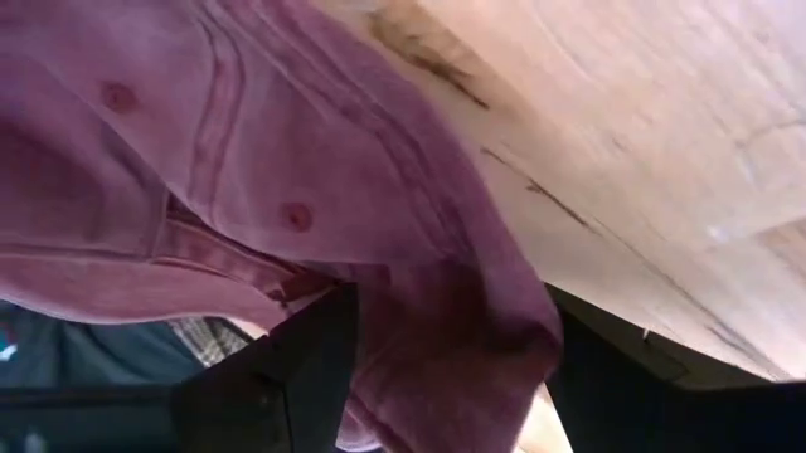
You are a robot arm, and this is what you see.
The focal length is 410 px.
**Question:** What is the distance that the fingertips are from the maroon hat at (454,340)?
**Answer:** 1.1 centimetres.

